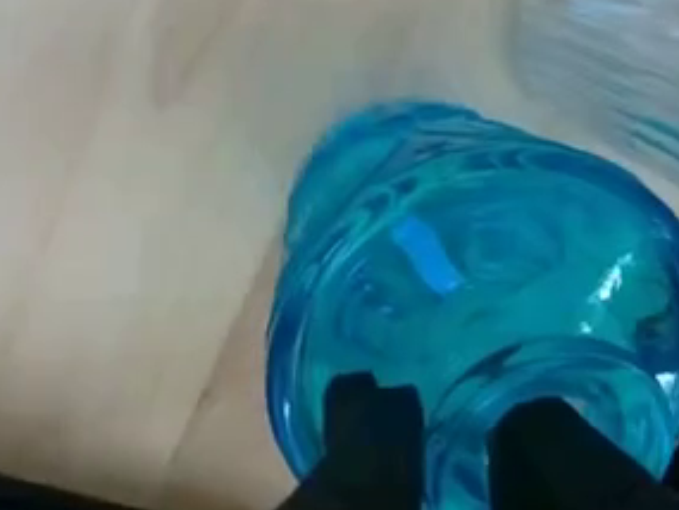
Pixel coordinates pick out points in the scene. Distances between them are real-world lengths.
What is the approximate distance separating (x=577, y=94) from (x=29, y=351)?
139 millimetres

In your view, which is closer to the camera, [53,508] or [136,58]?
[136,58]

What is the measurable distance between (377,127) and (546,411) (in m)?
0.085

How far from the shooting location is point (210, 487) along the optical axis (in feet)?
0.675

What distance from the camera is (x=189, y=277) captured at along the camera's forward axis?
181 millimetres

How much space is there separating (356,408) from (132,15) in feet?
0.333

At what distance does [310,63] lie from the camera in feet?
0.535

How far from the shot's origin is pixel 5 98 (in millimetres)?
161

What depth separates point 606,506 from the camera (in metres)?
0.066

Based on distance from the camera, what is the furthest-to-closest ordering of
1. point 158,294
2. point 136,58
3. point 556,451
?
point 158,294 → point 136,58 → point 556,451

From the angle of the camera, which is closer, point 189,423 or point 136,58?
point 136,58

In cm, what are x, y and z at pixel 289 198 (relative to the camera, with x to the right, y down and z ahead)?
(-1.1, -1.2, 17.4)

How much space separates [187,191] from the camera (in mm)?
172

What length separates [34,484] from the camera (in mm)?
198

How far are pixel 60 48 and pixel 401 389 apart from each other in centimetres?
10.6

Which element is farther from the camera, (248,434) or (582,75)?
(248,434)

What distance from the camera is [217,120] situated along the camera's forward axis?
16.6 cm

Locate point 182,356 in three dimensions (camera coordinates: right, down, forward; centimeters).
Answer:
(-3.8, 2.5, 18.9)

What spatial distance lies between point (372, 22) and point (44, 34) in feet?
0.216

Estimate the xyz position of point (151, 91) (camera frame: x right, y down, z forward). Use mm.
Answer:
(-39, -34, 163)

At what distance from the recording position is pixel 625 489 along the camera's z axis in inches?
2.74

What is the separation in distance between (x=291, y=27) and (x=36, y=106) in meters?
0.055

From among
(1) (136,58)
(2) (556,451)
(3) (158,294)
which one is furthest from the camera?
(3) (158,294)
